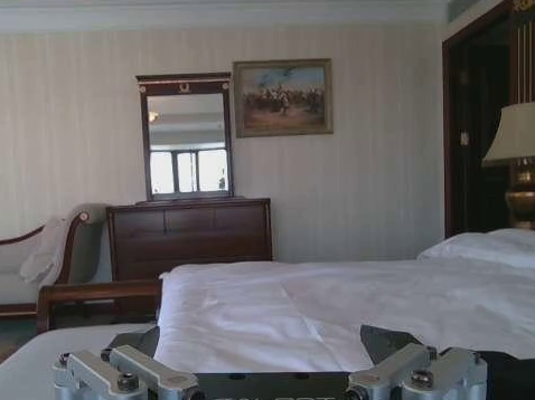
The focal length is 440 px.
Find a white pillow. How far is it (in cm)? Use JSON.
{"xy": [37, 266], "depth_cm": 299.3}
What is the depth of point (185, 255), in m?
3.10
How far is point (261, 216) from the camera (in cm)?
312.8
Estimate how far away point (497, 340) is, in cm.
72.4
